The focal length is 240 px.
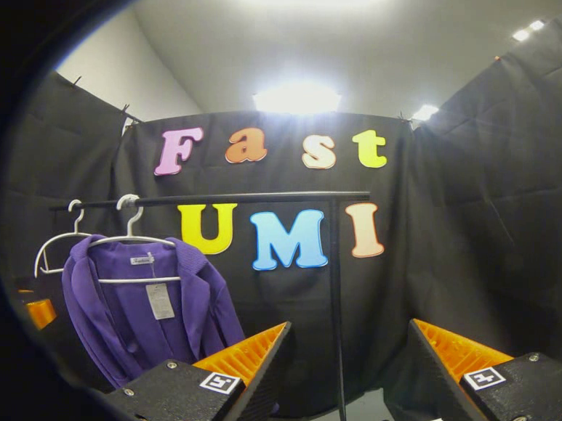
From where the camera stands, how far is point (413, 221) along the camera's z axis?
1.00 metres

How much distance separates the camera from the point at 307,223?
43.64 inches

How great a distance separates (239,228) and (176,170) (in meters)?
0.54

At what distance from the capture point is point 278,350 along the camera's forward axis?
11.3cm

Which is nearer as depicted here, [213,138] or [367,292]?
[367,292]

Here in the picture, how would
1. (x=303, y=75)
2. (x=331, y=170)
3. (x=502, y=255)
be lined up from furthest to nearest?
(x=303, y=75) > (x=331, y=170) > (x=502, y=255)

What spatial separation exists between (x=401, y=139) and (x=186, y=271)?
4.471ft

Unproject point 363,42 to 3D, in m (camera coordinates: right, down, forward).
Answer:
(0.678, -2.069, 1.779)

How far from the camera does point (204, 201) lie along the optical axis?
39.0cm

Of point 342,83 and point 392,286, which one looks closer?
point 392,286

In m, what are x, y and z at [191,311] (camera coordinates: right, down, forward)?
(-0.194, 0.218, 0.408)

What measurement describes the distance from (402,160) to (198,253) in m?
1.19

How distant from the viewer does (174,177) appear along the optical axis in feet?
3.98

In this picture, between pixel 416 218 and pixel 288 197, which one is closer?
pixel 288 197

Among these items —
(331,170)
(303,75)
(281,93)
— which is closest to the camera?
(331,170)

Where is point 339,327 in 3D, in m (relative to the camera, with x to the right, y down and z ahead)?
(0.085, 0.220, 0.334)

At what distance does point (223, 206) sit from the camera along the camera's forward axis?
1168 millimetres

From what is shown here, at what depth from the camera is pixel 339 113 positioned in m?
1.31

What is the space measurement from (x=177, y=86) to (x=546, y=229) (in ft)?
11.69

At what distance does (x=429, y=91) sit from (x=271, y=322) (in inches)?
138.19

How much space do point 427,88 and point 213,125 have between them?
2.86m

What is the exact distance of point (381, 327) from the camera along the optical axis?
0.96 m

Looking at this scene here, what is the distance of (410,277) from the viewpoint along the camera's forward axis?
0.91 meters
